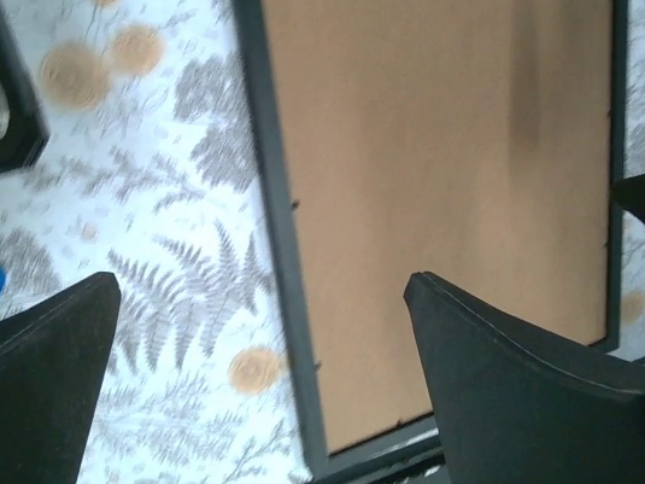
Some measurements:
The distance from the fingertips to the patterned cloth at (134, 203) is 8 inches.
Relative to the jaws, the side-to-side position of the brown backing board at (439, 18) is 5 inches right.
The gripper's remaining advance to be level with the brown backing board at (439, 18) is 11 inches.
